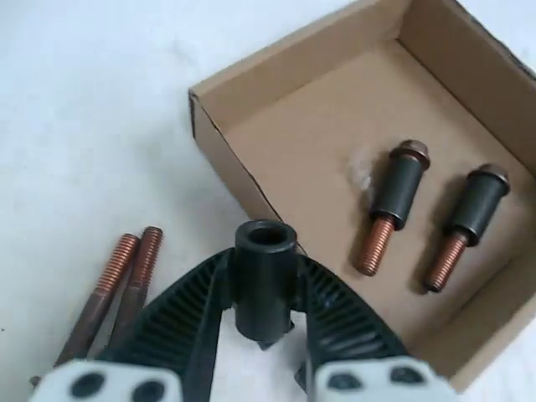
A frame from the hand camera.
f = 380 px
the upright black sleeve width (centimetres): 2.2
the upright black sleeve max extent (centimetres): 4.3
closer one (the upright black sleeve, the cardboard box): upright black sleeve
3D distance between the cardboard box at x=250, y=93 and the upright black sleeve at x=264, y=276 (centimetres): 12.7
